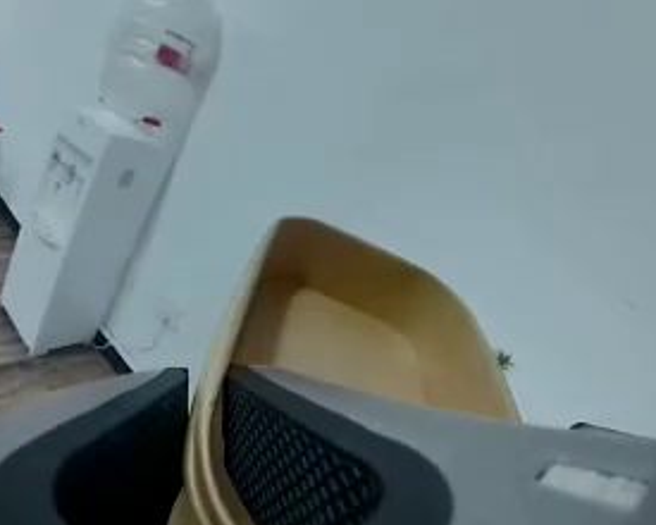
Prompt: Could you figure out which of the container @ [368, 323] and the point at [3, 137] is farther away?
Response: point at [3, 137]

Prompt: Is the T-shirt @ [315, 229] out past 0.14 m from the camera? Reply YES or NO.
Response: not found

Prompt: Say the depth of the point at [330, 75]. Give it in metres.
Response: 0.948

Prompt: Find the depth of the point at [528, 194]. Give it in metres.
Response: 0.849

